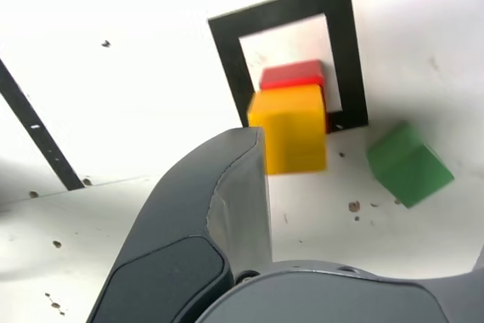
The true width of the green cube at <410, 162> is 3.9 centimeters.
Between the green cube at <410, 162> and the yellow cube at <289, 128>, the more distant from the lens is the green cube.
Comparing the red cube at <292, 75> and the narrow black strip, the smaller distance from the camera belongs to the red cube.
